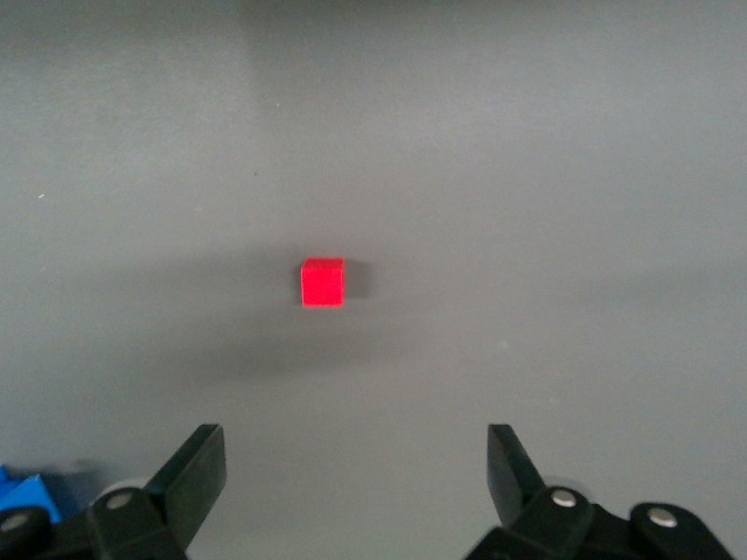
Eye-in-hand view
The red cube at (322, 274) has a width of 37 mm.
